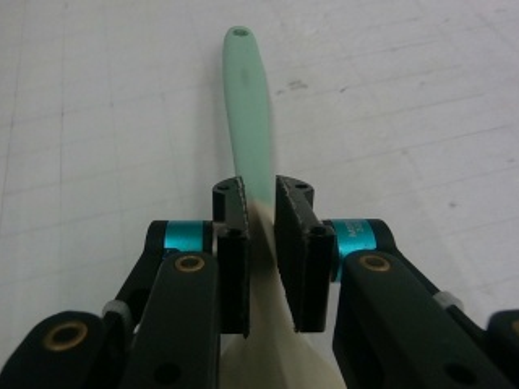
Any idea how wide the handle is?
My estimate is 18 mm.
